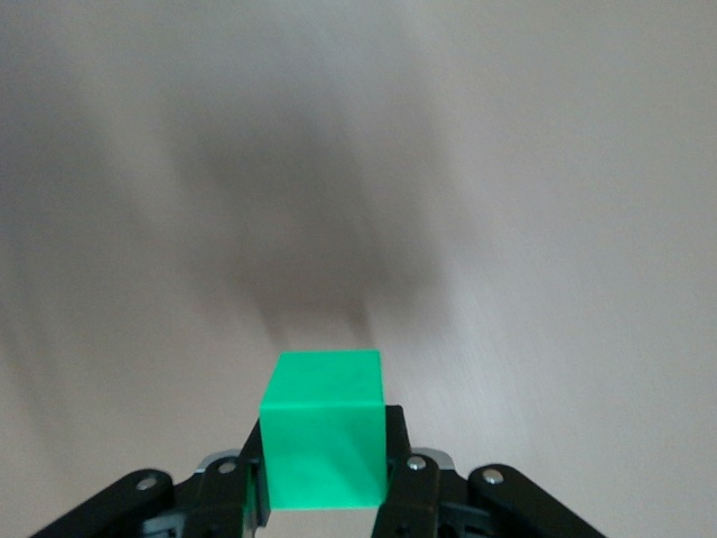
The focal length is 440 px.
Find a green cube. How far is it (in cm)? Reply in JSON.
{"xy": [322, 411], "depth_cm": 11.8}
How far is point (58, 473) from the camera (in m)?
0.236
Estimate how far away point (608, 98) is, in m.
0.199
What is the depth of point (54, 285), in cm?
22.5
